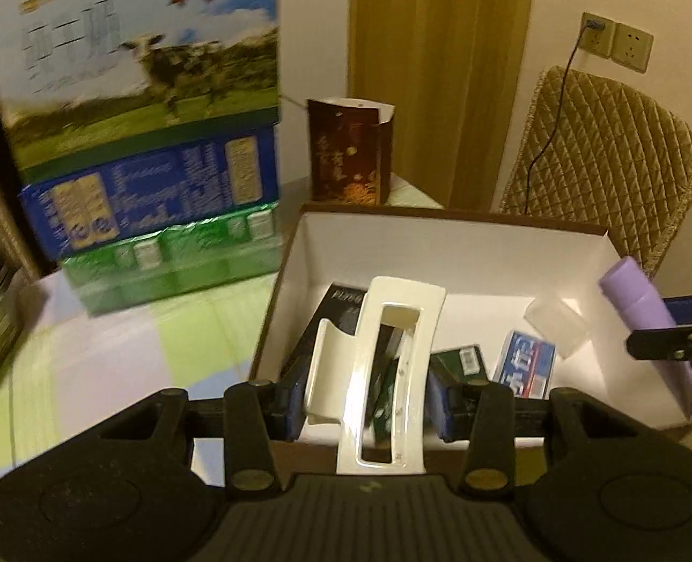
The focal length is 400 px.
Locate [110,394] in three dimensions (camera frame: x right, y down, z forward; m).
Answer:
(-0.248, 0.119, 0.356)

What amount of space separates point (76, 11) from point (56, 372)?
374 millimetres

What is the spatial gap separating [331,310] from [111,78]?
30.1 cm

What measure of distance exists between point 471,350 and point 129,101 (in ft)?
1.307

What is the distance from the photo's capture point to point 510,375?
32.4 cm

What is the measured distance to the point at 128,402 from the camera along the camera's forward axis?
0.353 meters

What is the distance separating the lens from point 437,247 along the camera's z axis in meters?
0.406

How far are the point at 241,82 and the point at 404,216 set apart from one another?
205 mm

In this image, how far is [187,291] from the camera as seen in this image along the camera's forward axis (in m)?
0.465

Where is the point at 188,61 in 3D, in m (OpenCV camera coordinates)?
(-0.140, -0.188, 0.290)

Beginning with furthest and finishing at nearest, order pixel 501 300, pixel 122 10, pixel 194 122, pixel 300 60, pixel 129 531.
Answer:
pixel 300 60, pixel 501 300, pixel 194 122, pixel 122 10, pixel 129 531

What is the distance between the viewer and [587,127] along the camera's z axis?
0.683 metres

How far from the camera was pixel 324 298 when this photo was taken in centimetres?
40.0

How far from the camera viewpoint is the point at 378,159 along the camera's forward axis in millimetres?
507

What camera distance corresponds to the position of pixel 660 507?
0.042m

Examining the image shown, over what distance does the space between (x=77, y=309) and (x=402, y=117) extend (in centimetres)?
54.1

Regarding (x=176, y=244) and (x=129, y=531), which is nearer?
(x=129, y=531)

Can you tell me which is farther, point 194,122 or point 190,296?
point 190,296

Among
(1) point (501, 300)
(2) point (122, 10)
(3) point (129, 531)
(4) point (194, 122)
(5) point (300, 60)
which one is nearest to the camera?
(3) point (129, 531)

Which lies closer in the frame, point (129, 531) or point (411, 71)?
point (129, 531)

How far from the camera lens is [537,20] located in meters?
0.685

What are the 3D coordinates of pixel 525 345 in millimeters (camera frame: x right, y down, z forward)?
(169, 62, 349)

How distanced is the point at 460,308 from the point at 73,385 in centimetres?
44.0
